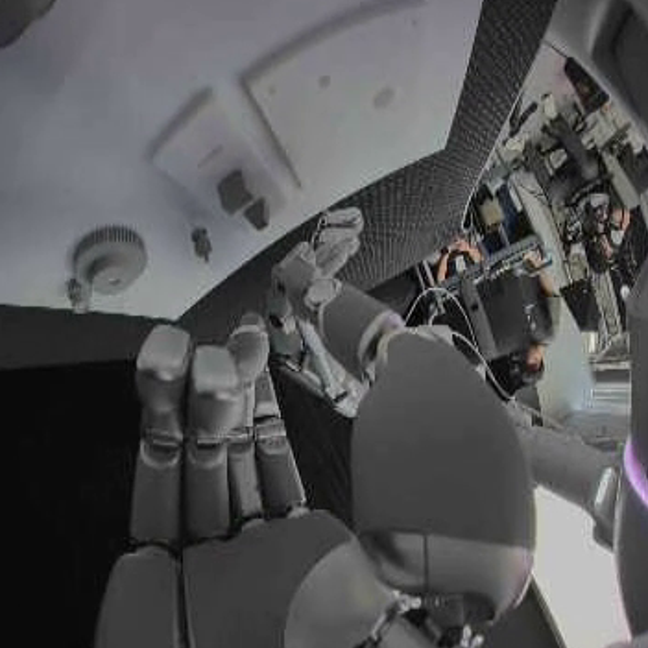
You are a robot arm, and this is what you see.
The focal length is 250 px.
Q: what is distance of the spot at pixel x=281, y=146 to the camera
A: Approximately 16.6 cm.
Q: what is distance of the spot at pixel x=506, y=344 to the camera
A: Looks like 110.6 cm.
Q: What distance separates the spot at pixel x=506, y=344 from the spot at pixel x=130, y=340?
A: approx 147.5 cm
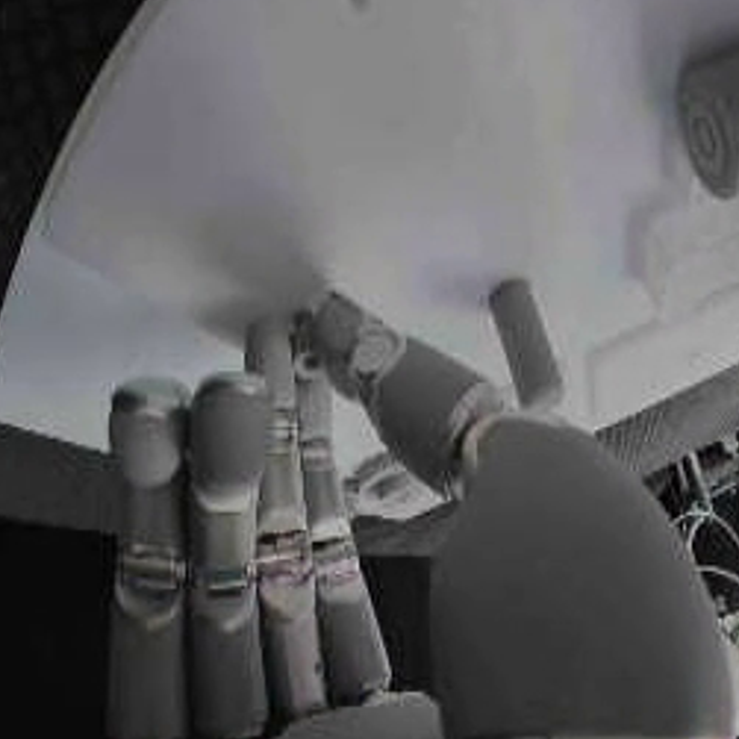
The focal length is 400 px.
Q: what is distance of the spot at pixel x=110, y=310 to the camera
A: Approximately 11.2 cm.
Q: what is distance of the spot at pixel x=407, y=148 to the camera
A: Looks like 9.6 cm.
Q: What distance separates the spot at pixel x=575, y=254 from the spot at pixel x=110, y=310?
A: approx 16.8 cm
